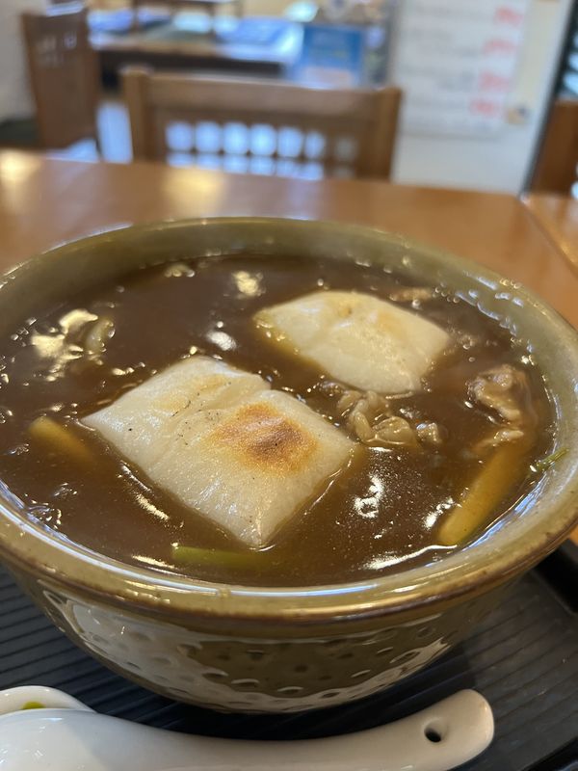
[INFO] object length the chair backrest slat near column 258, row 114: 0.40 m
